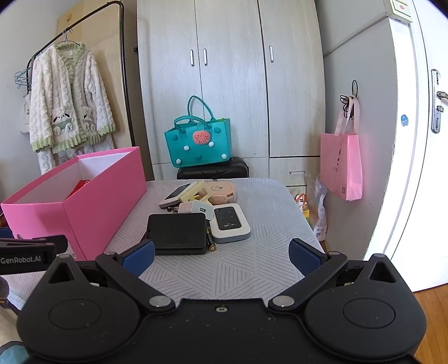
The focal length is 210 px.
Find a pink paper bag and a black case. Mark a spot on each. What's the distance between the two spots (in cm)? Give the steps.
Pink paper bag: at (342, 165), depth ~ 75.0 cm
Black case: at (177, 234), depth ~ 28.6 cm
Offset across the image ~ 58.8 cm
Depth offset = 75.0 - 28.6 = 46.4 cm
Straight-line distance = sqrt(offset across the image**2 + depth offset**2) = sqrt(58.8**2 + 46.4**2) = 74.9 cm
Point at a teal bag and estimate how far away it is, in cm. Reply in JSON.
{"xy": [197, 144], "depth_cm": 98.7}
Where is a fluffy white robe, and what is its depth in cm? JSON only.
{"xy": [70, 101], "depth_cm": 84.0}
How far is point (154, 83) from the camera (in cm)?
102.1
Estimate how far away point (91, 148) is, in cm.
116.6
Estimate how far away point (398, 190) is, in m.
0.52
